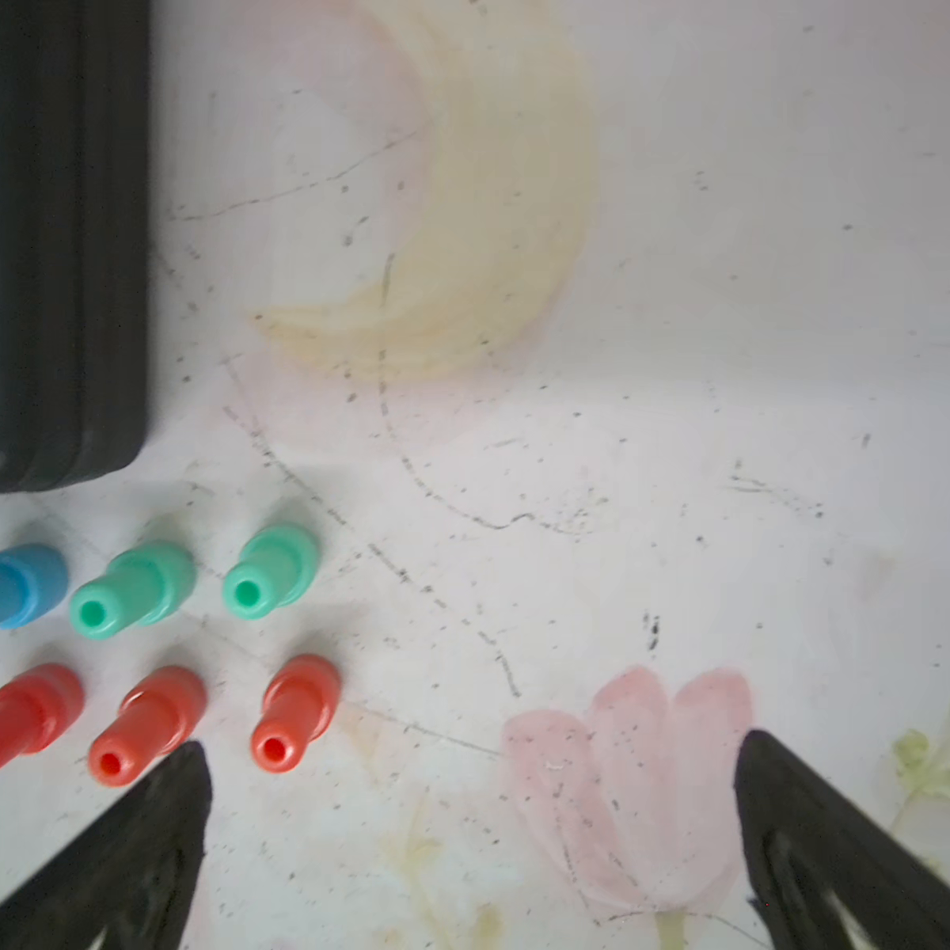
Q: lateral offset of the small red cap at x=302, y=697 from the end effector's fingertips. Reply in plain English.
The lateral move that lines the hand up with the small red cap at x=302, y=697 is 2.3 inches left.
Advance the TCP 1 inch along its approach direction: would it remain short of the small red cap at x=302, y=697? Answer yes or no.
yes
